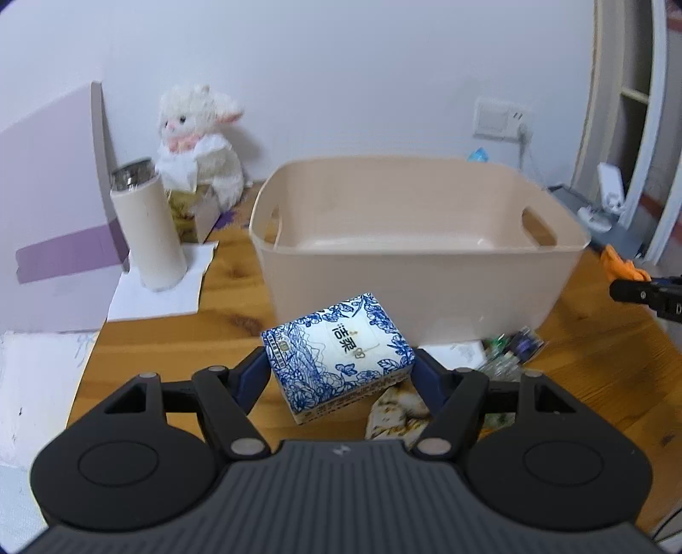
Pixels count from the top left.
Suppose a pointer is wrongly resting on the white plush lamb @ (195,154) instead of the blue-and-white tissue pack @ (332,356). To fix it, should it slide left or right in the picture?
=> Right.
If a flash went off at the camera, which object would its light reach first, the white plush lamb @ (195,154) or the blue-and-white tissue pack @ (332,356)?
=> The blue-and-white tissue pack.
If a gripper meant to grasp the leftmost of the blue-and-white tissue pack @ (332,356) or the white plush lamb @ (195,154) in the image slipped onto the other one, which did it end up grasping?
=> The blue-and-white tissue pack.
